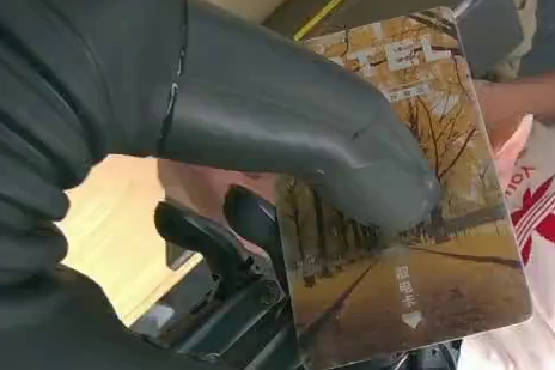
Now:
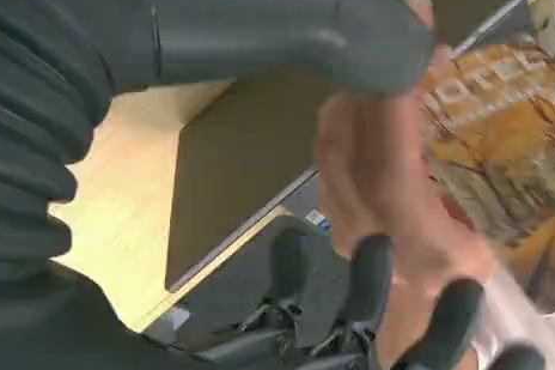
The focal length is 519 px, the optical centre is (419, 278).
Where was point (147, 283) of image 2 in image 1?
[137, 271]
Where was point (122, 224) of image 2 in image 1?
[110, 211]
